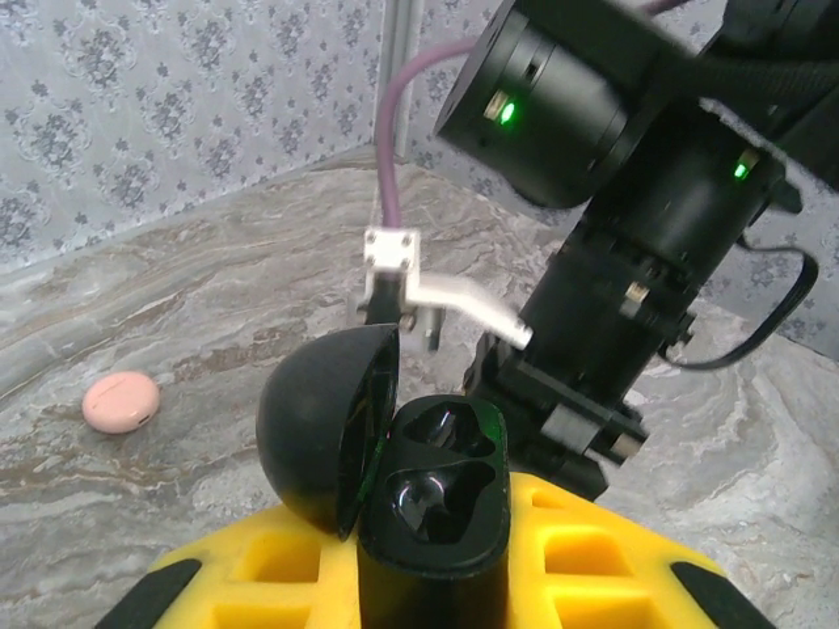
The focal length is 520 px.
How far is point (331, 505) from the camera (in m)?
0.062
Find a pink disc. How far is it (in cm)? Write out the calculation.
Pixel: (123, 400)
Edges: (121, 372), (121, 433)
Size in pixels = 433 - 372 = 61 px
True size ~ 4.6 cm
Depth = focal length * true size / size in pixels = 520 * 4.6 / 61 = 39.2 cm
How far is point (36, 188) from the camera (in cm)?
47.9
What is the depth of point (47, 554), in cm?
30.0
